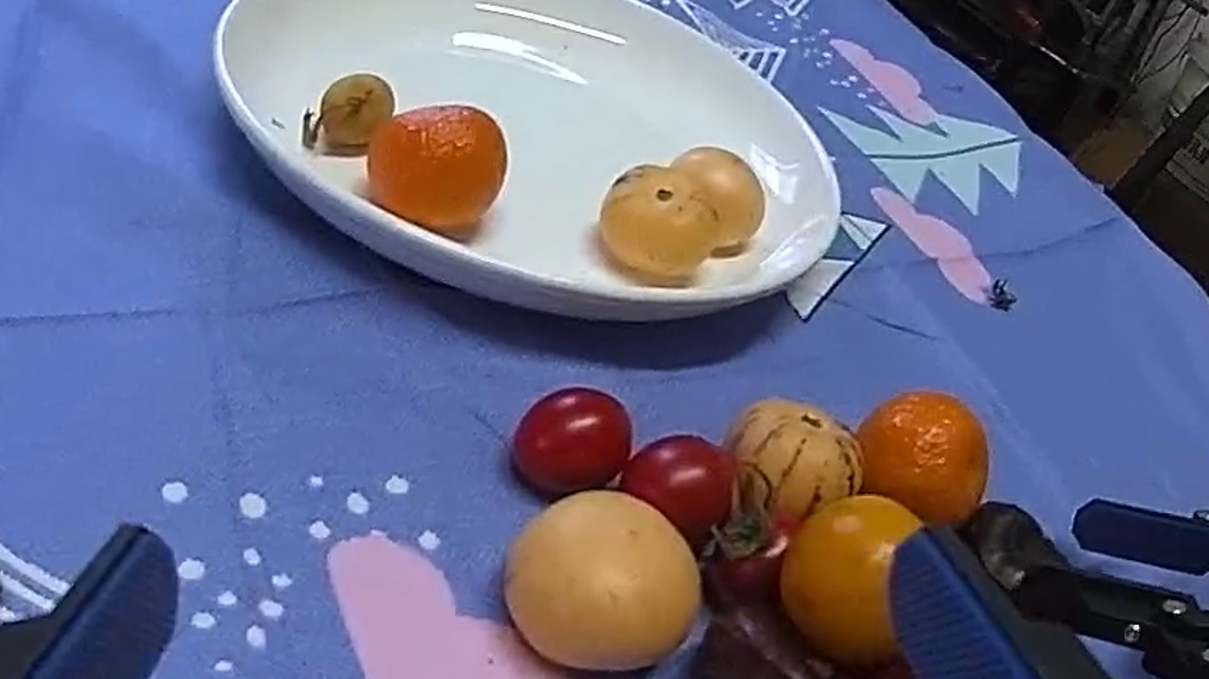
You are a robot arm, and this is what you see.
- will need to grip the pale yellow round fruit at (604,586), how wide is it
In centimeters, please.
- roughly 4 centimeters
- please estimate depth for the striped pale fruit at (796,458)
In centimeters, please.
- roughly 22 centimeters
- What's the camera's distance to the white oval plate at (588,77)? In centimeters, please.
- roughly 42 centimeters
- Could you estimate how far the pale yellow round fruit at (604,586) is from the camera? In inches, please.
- roughly 7 inches
